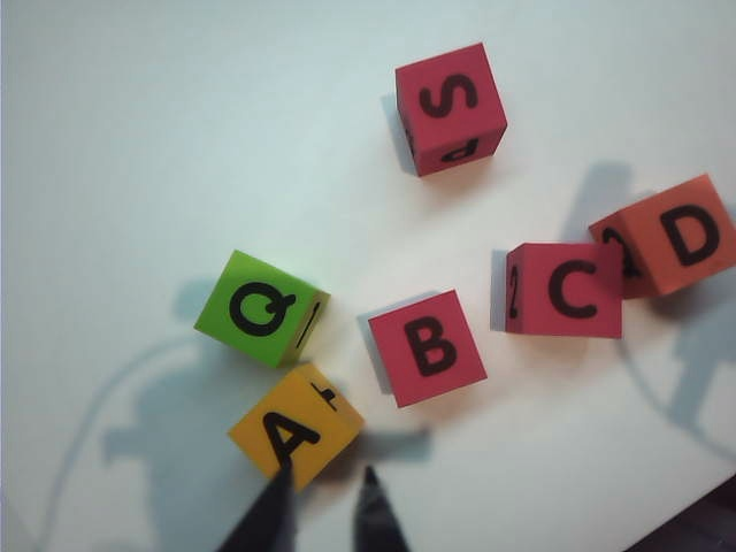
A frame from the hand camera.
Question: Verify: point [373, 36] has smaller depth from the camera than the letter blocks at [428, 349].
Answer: No.

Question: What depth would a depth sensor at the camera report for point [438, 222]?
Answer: Around 33.1cm.

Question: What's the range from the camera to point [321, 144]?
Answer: Around 34.1cm.

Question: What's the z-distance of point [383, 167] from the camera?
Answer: Around 33.7cm.

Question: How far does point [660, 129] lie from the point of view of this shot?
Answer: Around 32.7cm.

